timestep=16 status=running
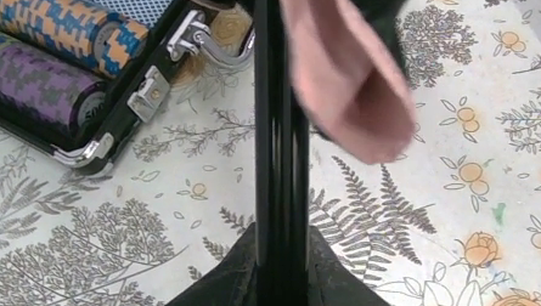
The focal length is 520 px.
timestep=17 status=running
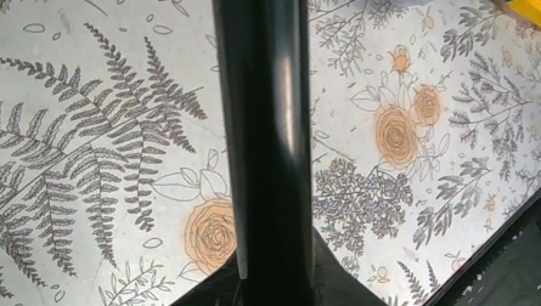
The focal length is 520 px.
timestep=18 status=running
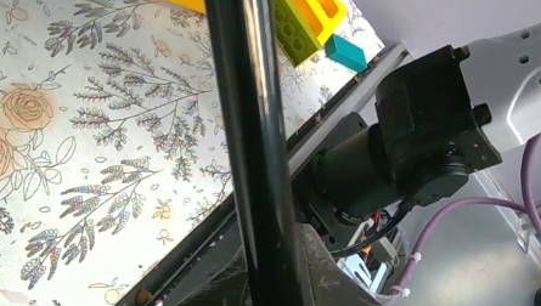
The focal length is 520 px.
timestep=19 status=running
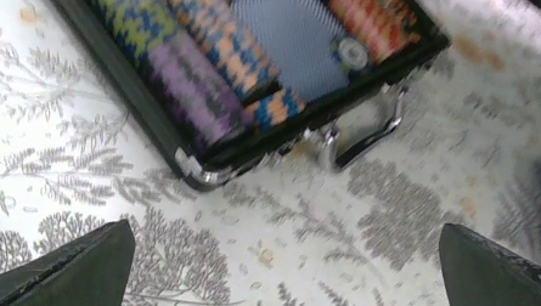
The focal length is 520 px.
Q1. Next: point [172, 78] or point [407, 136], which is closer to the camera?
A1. Point [172, 78].

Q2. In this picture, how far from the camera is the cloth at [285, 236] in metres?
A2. ~0.338 m.

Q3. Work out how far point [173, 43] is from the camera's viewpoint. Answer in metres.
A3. ~0.312 m.

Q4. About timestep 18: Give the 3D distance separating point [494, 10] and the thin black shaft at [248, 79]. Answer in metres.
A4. ~0.631 m.

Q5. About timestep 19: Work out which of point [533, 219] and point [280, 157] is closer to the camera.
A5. Point [280, 157].

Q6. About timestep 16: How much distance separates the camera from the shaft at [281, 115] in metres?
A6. ~0.092 m.

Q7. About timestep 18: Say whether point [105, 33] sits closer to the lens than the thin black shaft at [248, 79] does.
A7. No.

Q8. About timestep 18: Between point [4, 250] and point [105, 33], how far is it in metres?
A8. ~0.166 m.

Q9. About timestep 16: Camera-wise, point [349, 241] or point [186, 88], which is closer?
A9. Point [349, 241].

